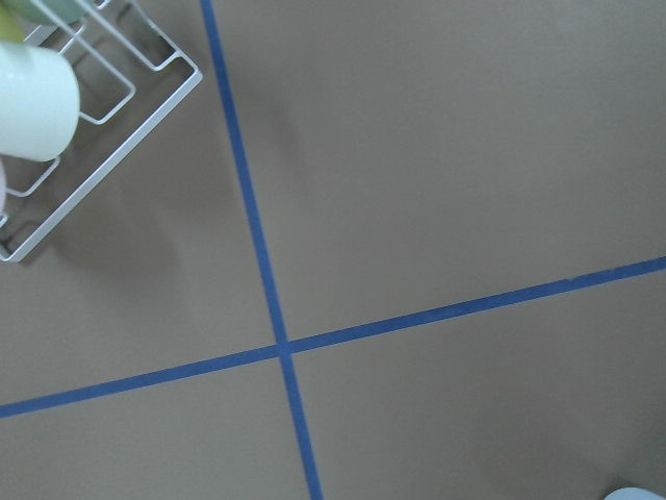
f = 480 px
I'd like the distance from the camera to the surface at (541,119).
Options: 228 millimeters | 132 millimeters | 393 millimeters
393 millimeters

What distance is the surface at (366,317) from the camera at?
Options: 390 millimeters | 625 millimeters | 152 millimeters | 243 millimeters
390 millimeters

From the camera, how far is the surface at (479,320)?
Options: 198 millimeters | 53 millimeters | 102 millimeters | 385 millimeters
385 millimeters

